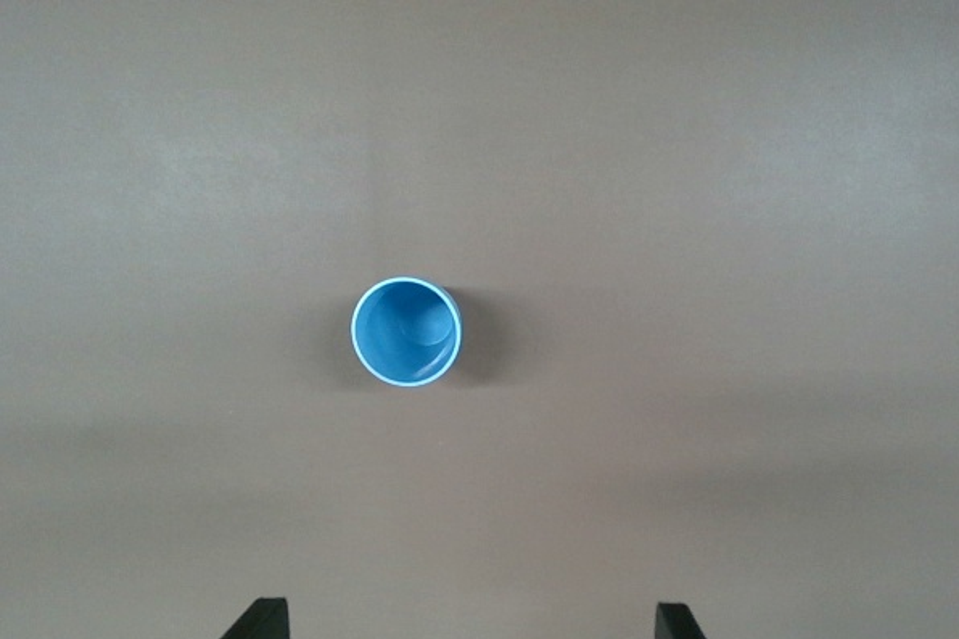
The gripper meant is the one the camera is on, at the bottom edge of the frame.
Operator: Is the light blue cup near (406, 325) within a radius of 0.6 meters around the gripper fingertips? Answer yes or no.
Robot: yes
